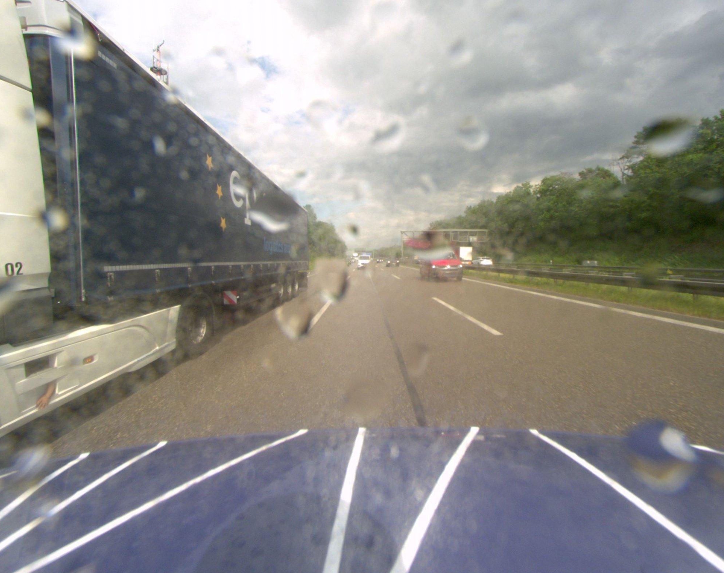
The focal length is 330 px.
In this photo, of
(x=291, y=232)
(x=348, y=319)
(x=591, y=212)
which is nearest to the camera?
(x=348, y=319)

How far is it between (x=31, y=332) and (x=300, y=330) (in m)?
5.33

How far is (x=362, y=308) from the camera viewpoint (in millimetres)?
10907

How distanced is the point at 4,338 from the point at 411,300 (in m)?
10.8

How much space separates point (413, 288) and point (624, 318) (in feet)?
31.7

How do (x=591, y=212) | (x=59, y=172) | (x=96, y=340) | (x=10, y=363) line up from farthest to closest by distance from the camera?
(x=591, y=212), (x=96, y=340), (x=59, y=172), (x=10, y=363)

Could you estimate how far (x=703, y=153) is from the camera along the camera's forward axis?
39.7 metres

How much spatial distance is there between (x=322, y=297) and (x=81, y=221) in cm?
1119

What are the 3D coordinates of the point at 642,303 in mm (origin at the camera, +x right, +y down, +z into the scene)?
(7613, 424, 9051)

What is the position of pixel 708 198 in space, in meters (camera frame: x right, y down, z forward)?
(39.38, -10.03, 36.93)

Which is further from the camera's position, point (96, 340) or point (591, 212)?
point (591, 212)

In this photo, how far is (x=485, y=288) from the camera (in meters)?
15.7

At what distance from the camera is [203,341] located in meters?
5.72

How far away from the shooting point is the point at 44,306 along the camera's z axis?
2865 millimetres

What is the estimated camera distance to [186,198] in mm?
5064

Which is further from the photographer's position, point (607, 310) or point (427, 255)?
point (427, 255)

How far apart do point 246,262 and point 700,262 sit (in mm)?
42190

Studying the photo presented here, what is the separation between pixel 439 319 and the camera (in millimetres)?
8708

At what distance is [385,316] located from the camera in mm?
9385

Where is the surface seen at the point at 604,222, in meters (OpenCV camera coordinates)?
(36.37, -9.62, 49.21)

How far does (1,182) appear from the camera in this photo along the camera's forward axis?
8.17ft

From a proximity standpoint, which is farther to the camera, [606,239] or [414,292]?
[606,239]

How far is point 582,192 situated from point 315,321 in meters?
60.6
